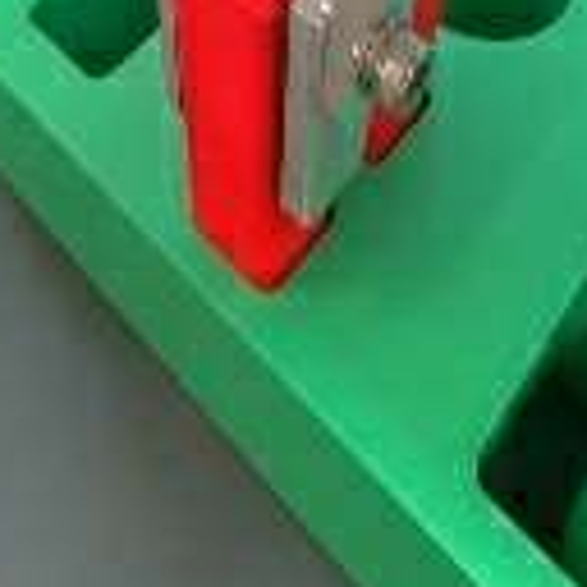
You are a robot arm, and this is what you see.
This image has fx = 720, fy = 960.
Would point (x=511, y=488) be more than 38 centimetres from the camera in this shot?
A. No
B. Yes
A. No
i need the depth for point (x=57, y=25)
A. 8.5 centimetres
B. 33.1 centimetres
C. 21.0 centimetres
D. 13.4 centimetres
C. 21.0 centimetres
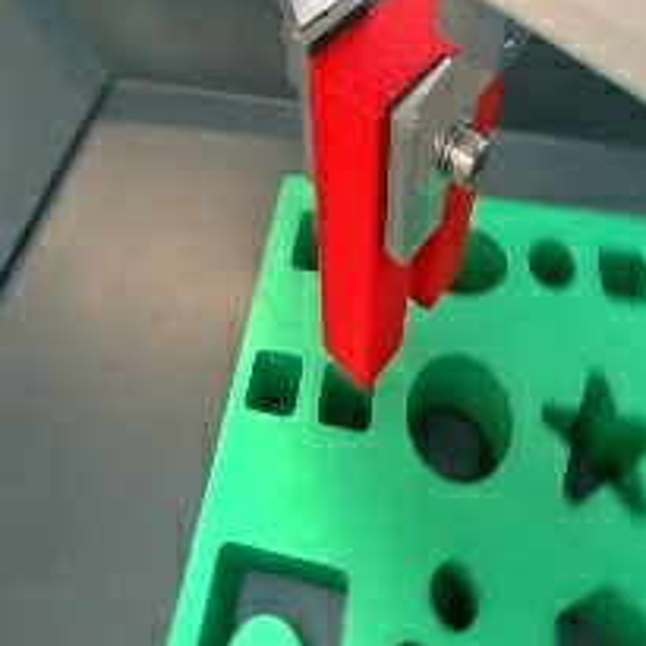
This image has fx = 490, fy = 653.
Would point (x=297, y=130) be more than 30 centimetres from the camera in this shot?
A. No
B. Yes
B. Yes
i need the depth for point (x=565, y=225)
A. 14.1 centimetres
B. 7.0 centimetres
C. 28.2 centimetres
C. 28.2 centimetres
